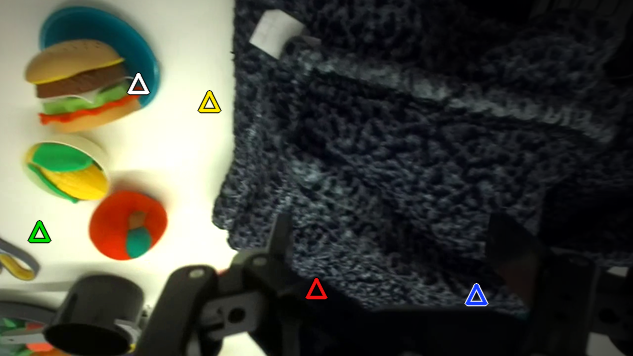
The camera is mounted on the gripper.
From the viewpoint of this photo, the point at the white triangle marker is 32 centimeters away.
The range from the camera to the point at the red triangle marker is 10 centimeters.
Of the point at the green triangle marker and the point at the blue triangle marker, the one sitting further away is the point at the green triangle marker.
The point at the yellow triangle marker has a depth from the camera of 35 centimeters.
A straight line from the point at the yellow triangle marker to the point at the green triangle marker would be 32 centimeters long.
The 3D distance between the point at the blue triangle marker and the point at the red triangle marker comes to 30 centimeters.
